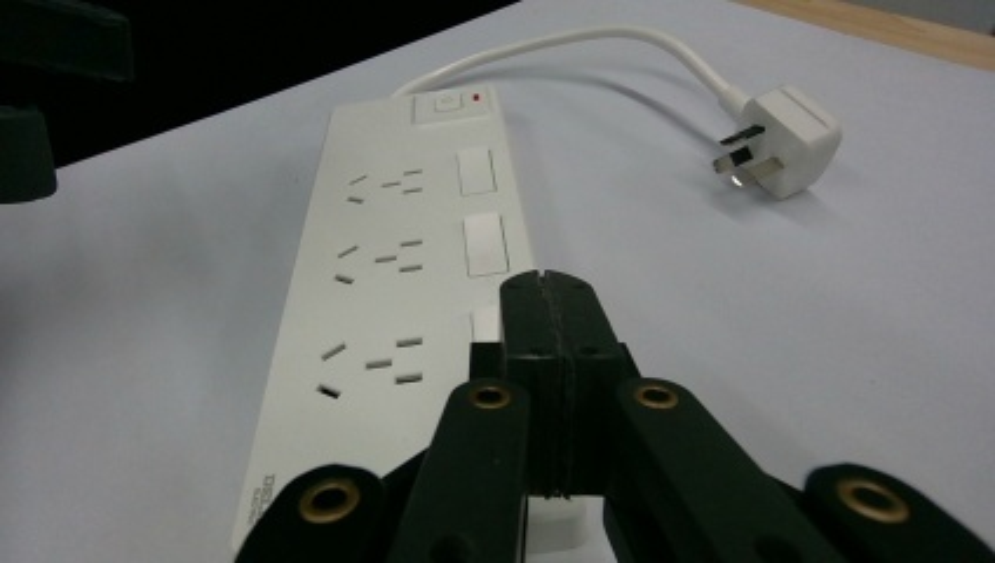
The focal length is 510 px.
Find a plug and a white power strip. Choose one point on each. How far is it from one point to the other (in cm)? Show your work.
Plug: pixel (782, 146), depth ≈ 19.7 cm
White power strip: pixel (411, 249), depth ≈ 18.2 cm
Difference in the image plane ≈ 14.7 cm
Depth difference = 19.7 - 18.2 = 1.5 cm
Distance = √(difference in the image plane² + depth difference²) = √(14.7² + 1.5²) = 14.8 cm
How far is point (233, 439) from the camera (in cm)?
16.5
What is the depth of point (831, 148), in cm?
19.2
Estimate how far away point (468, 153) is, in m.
0.215
